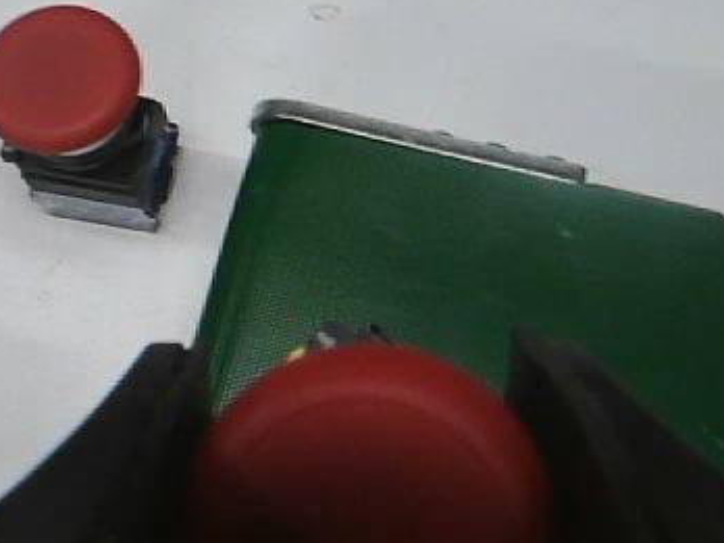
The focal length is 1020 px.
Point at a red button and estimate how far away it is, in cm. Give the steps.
Position in the image: (59, 71)
Opposite edges: (59, 7), (59, 152)
Span in the image = 152 - 7 = 145 px
Physical span ≈ 3.6 cm
Depth = focal length × physical span / span in the image = 1020 × 3.6 / 145 = 25.3 cm
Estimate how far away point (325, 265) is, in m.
0.229
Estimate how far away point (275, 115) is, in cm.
24.2
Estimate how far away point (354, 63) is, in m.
0.323
